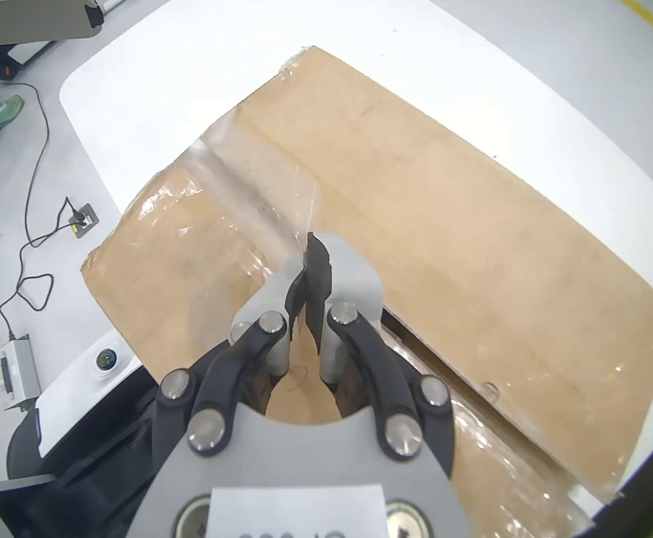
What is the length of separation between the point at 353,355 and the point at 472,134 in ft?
1.247

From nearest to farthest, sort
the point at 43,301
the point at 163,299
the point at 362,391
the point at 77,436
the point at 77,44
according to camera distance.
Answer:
the point at 362,391, the point at 163,299, the point at 77,436, the point at 43,301, the point at 77,44

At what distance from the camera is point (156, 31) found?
403 mm

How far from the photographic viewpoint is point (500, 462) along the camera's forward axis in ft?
0.425

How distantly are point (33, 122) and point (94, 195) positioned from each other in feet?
2.261

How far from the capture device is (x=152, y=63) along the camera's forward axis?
391 mm

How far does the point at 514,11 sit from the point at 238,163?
1726 millimetres

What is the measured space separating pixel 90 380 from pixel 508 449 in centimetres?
79.0

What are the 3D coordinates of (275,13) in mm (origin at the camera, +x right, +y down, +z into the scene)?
(-85, -431, 392)

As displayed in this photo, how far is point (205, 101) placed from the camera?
1.215ft

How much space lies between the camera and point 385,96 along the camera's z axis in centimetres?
17.2

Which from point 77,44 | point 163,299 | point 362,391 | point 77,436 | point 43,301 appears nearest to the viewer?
point 362,391

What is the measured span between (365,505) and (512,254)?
0.491ft

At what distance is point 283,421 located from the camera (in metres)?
0.143

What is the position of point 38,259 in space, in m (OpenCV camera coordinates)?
(-1.224, -0.034, 0.967)

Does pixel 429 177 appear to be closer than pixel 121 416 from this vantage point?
Yes

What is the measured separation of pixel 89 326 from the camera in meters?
0.906

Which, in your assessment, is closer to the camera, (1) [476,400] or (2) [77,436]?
(1) [476,400]

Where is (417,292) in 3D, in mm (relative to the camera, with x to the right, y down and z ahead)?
(49, 13, 148)

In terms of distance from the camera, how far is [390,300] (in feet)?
0.482

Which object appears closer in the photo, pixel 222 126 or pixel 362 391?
pixel 362 391

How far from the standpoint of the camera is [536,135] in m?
0.335
